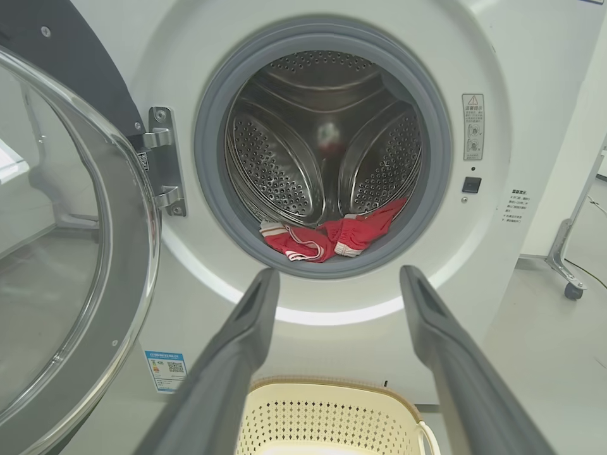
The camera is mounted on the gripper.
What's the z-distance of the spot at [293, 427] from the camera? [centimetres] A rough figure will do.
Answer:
roughly 52 centimetres
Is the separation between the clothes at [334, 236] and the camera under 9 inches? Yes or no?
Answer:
no
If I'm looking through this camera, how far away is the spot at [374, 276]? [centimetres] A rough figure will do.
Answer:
roughly 47 centimetres
